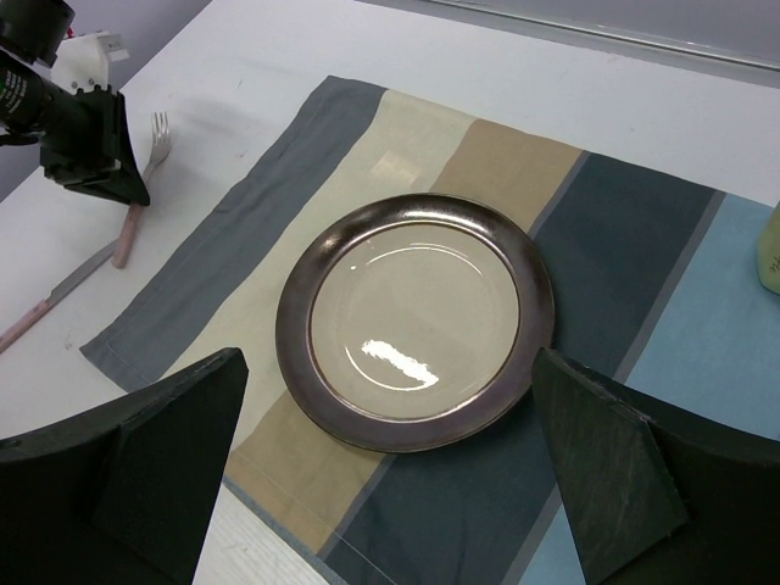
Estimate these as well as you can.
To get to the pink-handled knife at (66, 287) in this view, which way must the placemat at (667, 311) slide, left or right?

left

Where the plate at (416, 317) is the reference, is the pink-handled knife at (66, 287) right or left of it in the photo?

left

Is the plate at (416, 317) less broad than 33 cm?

Yes.

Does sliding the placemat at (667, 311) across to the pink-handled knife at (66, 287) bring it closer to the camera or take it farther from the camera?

farther

